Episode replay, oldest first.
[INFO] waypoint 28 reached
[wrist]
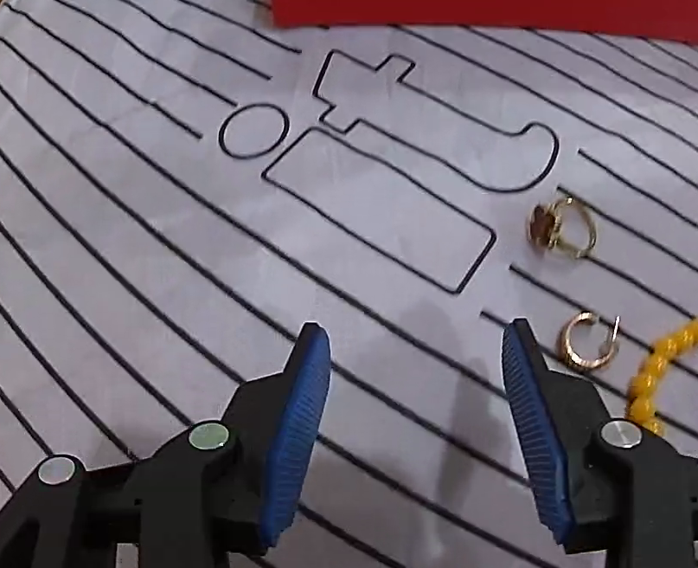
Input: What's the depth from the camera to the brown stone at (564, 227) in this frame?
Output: approx. 16.2 cm
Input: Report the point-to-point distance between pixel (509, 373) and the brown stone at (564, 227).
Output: approx. 6.8 cm
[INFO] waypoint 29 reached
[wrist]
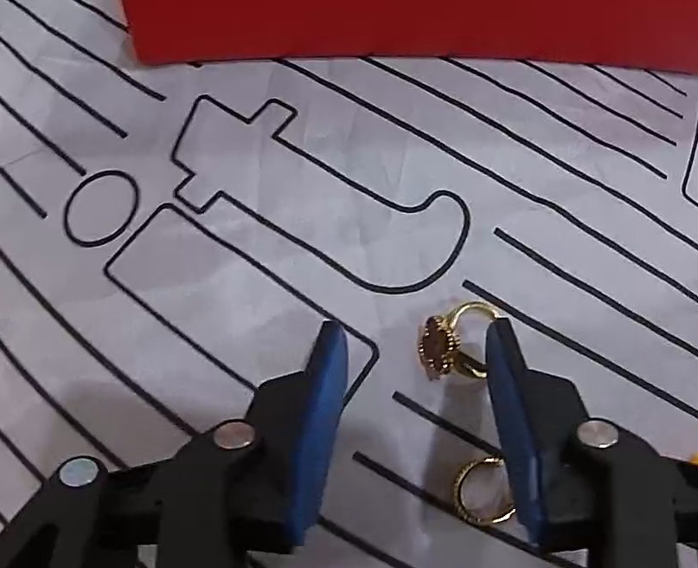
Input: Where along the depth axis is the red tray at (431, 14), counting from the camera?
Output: approx. 15.4 cm
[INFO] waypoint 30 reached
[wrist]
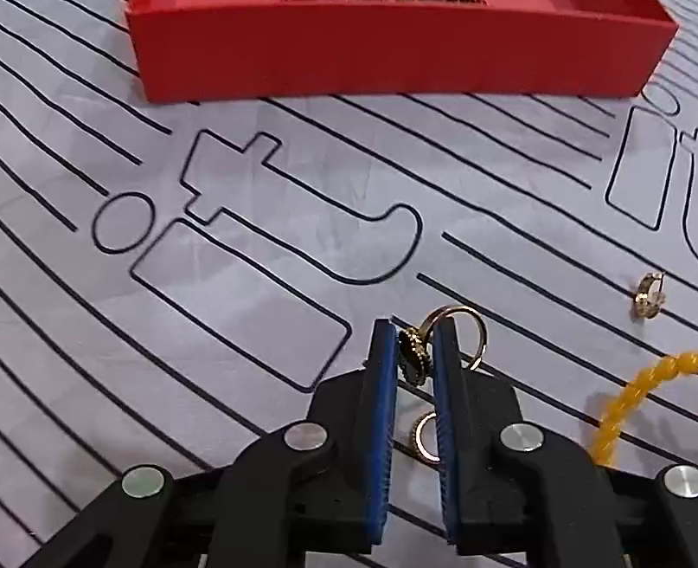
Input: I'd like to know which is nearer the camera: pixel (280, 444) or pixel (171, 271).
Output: pixel (280, 444)
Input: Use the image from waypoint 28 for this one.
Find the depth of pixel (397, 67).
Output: approx. 19.3 cm
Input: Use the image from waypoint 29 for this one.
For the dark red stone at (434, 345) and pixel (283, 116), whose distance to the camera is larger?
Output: pixel (283, 116)
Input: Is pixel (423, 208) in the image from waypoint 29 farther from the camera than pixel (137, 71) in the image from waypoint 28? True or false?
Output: false
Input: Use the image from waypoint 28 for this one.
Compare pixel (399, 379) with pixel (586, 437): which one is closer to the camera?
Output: pixel (586, 437)
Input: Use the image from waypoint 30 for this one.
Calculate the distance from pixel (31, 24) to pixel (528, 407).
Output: approx. 29.7 cm
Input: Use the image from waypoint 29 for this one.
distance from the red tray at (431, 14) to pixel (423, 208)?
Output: approx. 6.5 cm
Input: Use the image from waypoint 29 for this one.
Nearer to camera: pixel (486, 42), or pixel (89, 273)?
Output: pixel (89, 273)
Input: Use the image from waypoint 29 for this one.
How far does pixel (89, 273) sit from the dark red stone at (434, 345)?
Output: approx. 9.6 cm
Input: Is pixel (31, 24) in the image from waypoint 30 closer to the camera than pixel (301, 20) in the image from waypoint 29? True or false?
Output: false
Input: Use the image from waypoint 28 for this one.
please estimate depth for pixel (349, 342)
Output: approx. 14.9 cm
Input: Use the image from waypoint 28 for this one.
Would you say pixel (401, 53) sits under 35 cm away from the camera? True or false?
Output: true
